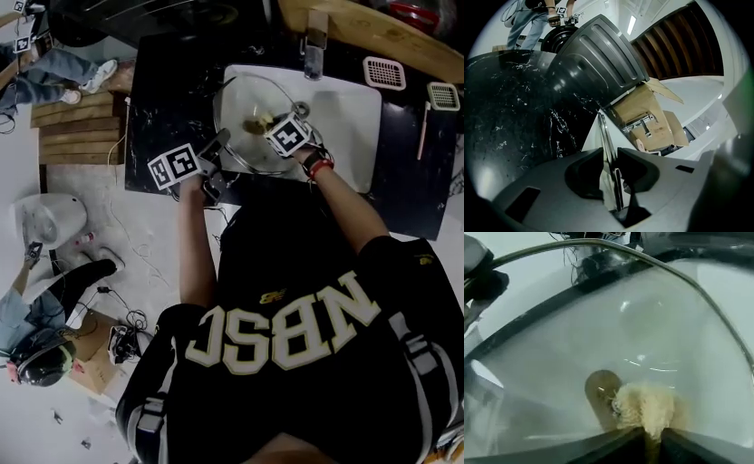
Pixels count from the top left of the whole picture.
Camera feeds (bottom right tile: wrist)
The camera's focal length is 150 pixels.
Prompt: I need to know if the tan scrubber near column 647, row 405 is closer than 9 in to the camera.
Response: Yep

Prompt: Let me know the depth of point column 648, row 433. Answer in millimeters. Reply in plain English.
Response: From the lens, point column 648, row 433 is about 95 mm away.

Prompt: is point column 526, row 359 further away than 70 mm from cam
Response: Yep

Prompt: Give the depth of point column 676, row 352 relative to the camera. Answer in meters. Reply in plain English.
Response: Point column 676, row 352 sits 0.169 m from the camera.

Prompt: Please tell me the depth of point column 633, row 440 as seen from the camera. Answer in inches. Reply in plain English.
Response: The estimated depth of point column 633, row 440 from the camera is 3.4 in.

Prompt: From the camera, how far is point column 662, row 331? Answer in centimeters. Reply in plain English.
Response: The estimated depth of point column 662, row 331 from the camera is 17.4 cm.

